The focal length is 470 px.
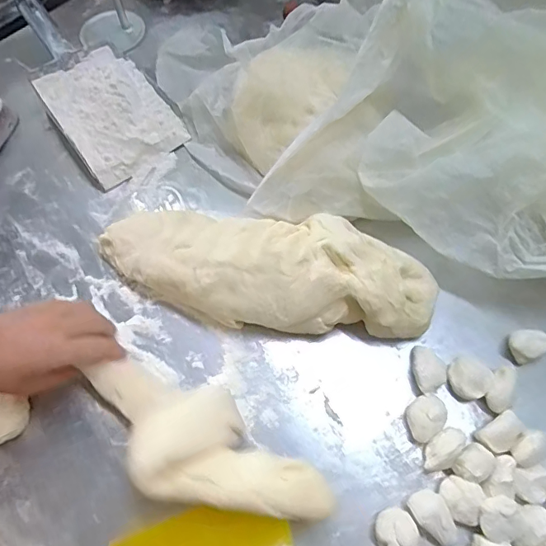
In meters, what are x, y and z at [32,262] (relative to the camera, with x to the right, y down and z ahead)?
(-0.277, -0.012, 0.539)

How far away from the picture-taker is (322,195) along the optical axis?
1.693ft

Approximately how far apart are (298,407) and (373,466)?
0.09 m

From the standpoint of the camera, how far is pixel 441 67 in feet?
1.53

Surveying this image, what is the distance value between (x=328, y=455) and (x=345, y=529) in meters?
0.06

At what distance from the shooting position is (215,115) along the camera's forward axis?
1.907 feet

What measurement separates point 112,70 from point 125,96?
4.6cm

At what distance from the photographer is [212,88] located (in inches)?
23.23

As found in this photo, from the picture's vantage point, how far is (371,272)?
0.46 m

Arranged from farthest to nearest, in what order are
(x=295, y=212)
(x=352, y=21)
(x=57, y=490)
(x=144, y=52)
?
(x=144, y=52), (x=352, y=21), (x=295, y=212), (x=57, y=490)

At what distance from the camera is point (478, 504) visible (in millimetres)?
399

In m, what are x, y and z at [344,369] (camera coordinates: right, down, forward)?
(0.074, 0.100, 0.485)

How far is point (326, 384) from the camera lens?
478 mm

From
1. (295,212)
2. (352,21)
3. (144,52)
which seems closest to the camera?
(295,212)

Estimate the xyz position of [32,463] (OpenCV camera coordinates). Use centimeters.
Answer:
(-23.1, 18.3, 45.0)

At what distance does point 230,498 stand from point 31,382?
0.671 feet

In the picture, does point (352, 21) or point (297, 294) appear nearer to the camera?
point (297, 294)

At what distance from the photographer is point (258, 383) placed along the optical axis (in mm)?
476

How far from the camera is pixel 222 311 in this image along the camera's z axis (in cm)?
47.4

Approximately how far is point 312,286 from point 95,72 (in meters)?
0.40

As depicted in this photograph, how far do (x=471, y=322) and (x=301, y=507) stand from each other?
269 millimetres

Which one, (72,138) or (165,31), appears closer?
(72,138)
